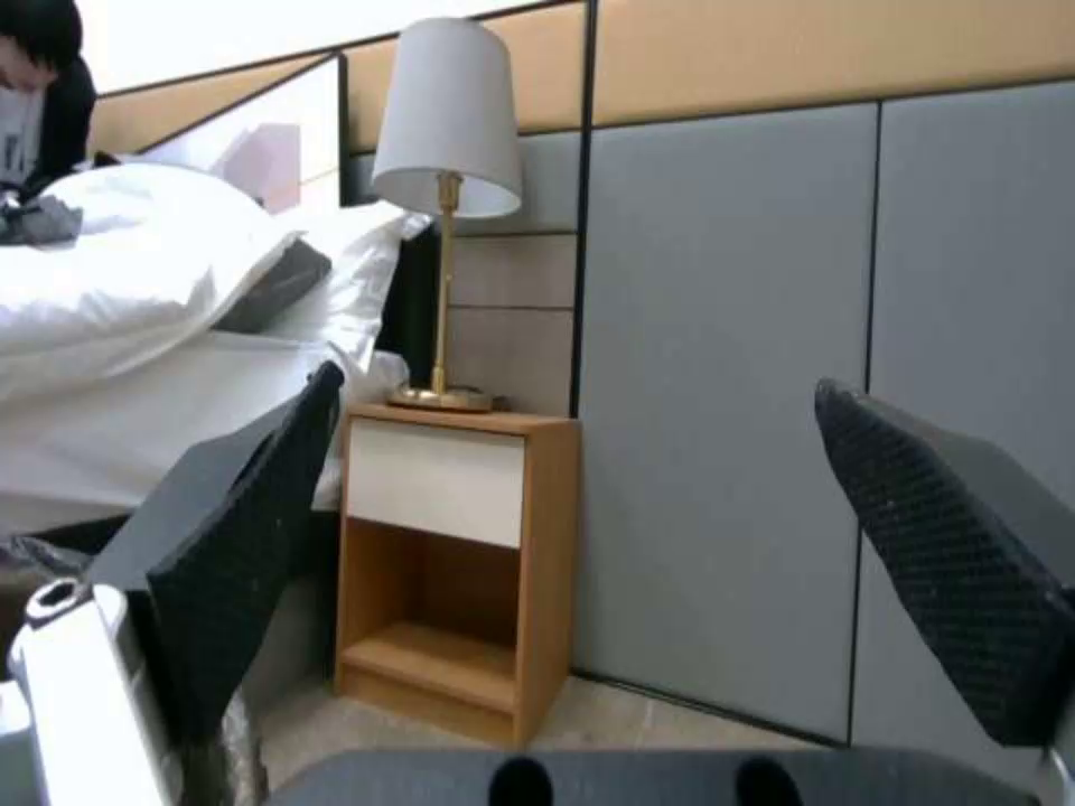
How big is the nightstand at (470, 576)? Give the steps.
True span ≈ 47.0 cm
Edges: (340, 569), (572, 583)
Span in the image = sqrt((572 - 340)^2 + (583 - 569)^2) = 232 px
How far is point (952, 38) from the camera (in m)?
0.941
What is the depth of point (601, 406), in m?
1.194
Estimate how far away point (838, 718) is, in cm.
103.6
